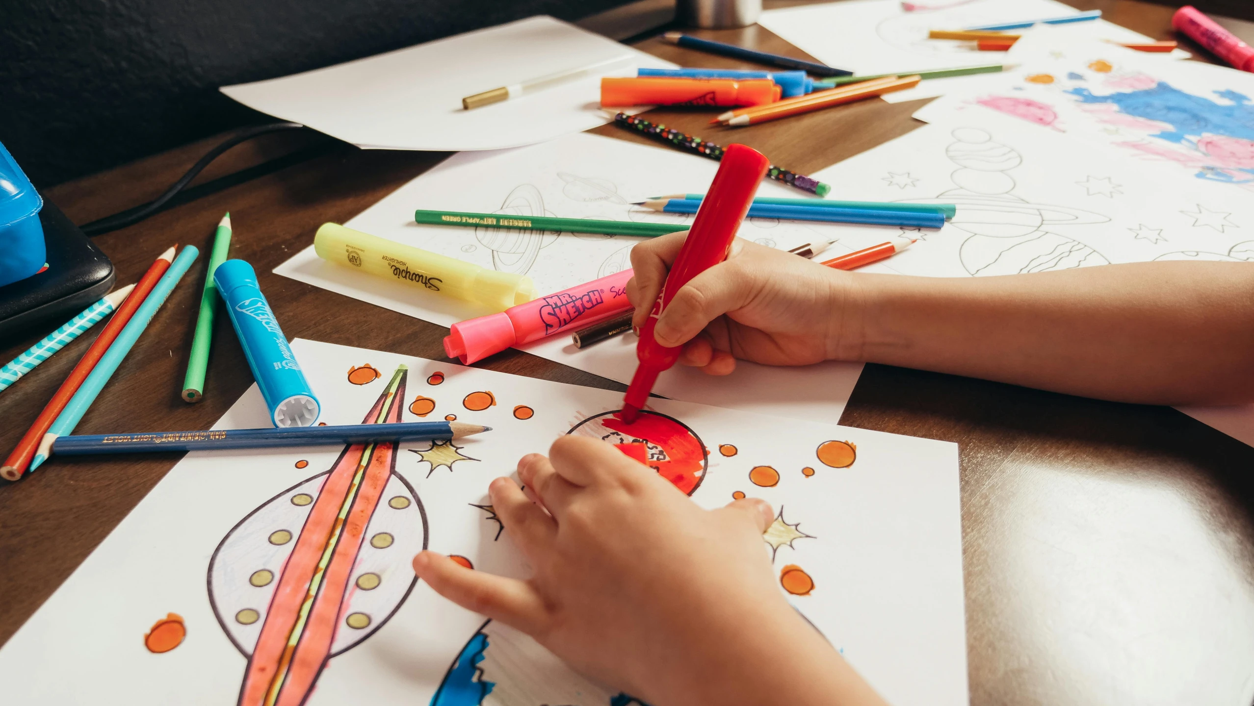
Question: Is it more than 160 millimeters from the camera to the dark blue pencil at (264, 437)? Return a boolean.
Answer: True

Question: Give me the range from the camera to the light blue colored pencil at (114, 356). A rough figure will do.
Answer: 367 millimeters.

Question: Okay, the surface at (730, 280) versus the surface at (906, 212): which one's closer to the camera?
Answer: The surface at (730, 280).

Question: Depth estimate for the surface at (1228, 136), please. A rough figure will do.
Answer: 501 millimeters.

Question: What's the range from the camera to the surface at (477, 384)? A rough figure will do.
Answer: 363 millimeters.

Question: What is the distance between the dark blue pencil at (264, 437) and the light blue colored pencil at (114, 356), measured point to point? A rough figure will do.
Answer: 88 millimeters.

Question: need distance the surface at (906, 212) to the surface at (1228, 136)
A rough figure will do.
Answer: 216 millimeters.

